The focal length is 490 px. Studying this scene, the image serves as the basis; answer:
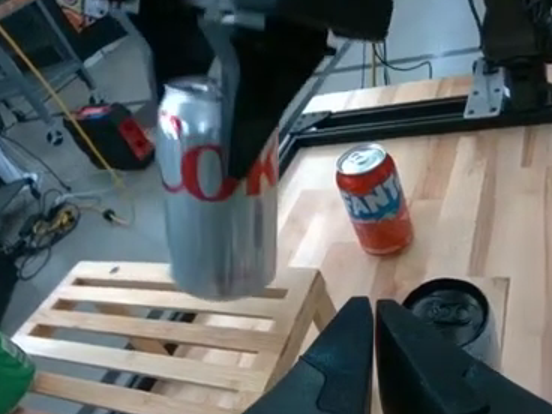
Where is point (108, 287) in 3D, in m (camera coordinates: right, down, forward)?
(-0.144, 0.071, 0.437)

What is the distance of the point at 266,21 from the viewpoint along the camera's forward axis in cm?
20.0

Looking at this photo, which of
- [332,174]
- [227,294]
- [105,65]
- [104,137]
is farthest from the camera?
[105,65]

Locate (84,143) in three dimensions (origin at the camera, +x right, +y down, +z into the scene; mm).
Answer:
(-1197, -397, 3240)

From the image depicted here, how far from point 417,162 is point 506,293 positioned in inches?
10.51

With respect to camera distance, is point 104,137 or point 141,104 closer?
point 104,137

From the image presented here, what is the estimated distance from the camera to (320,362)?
72 millimetres

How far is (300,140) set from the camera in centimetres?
82.9

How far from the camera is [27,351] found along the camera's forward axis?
39.3 centimetres

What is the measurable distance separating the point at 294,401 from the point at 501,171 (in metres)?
0.607

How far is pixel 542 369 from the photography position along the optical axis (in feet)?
1.247

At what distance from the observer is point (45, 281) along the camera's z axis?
2524 mm

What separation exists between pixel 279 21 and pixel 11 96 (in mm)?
4408

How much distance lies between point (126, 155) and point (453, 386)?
3.168 metres

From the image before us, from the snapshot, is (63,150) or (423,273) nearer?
(423,273)

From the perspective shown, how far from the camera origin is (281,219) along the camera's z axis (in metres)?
0.697

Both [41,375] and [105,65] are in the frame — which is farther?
[105,65]

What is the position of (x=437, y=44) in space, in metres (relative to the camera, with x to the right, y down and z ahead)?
(1.023, -1.027, 3.028)

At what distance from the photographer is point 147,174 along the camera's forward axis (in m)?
3.054

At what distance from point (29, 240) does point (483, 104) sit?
2.822 m

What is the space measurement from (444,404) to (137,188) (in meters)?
3.018

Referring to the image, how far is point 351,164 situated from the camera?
51.1cm

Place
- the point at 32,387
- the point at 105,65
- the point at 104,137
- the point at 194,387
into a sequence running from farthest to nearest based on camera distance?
the point at 105,65 → the point at 104,137 → the point at 32,387 → the point at 194,387
